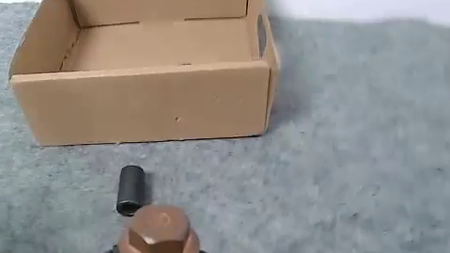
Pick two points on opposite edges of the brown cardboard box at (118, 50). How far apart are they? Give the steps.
Physical span ≈ 19.8 cm
Edge pixels: (14, 56), (273, 43)
Span in the image = √((273 − 14)² + (56 − 43)²) = 259 px
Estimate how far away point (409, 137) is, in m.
0.325
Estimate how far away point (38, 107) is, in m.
0.321
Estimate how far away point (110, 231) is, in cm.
29.1
